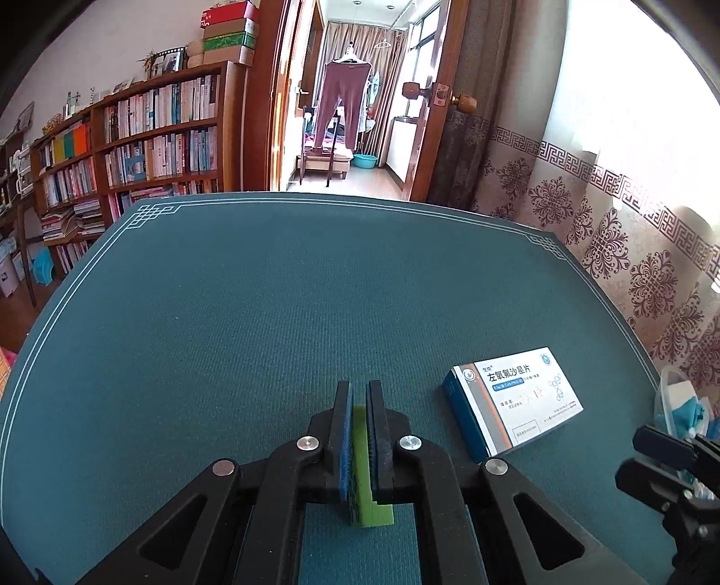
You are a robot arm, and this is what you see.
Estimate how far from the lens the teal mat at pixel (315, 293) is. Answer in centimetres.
Close to 22.3 cm.

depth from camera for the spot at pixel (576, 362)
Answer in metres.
0.213 m or so.

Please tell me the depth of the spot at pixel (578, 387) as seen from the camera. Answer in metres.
0.191 m.

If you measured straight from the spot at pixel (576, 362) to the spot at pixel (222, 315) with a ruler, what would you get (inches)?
That's roughly 12.7 in.

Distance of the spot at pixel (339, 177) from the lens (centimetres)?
304.9 cm.

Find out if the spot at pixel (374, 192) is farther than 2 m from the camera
yes

